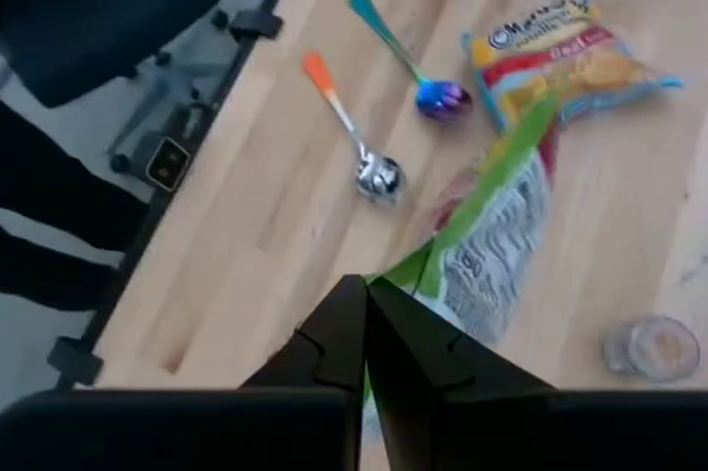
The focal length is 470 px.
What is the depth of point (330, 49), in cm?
48.8
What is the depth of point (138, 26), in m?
1.037
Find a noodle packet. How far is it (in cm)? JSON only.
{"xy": [553, 51], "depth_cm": 37.0}
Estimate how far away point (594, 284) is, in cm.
35.0
